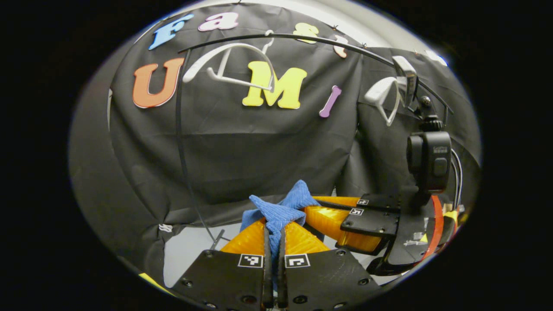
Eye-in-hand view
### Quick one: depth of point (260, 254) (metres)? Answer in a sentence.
From where the picture was taken, point (260, 254) is about 0.07 m away.

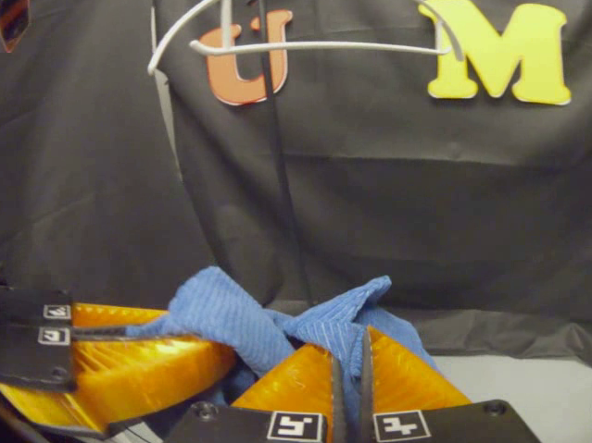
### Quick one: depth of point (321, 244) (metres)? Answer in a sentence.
From where the picture was taken, point (321, 244) is about 1.08 m away.

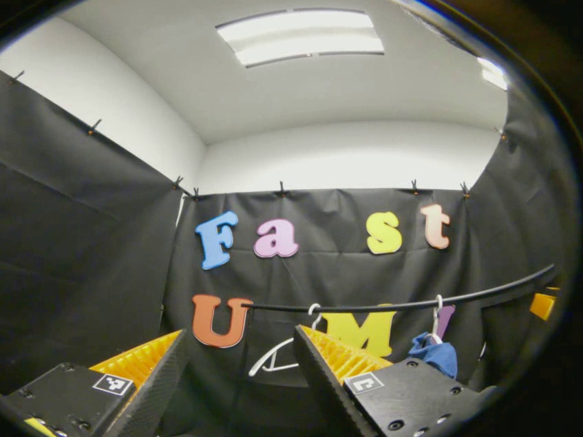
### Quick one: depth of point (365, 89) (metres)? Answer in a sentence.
From where the picture was taken, point (365, 89) is about 1.81 m away.

